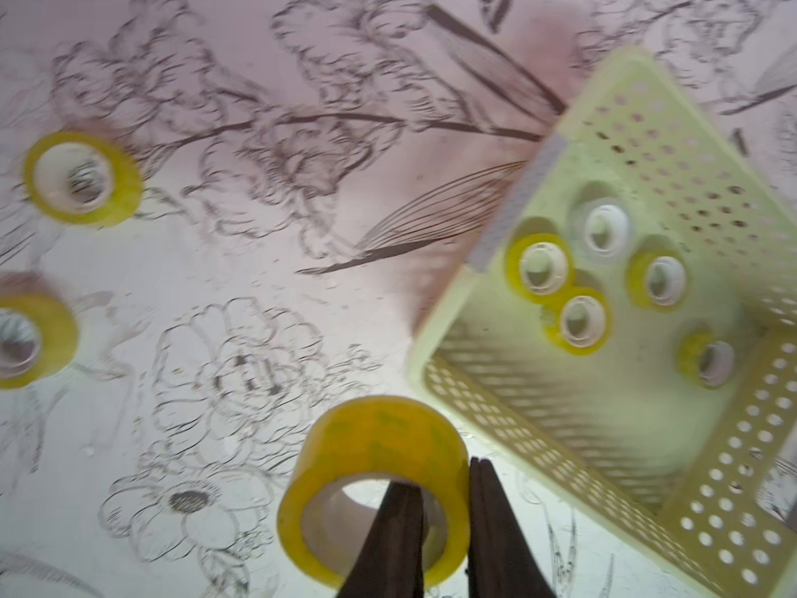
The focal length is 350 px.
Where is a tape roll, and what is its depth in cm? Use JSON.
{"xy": [81, 175], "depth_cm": 20.9}
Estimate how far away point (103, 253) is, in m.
0.21
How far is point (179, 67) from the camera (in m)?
0.21
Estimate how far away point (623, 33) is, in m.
0.27
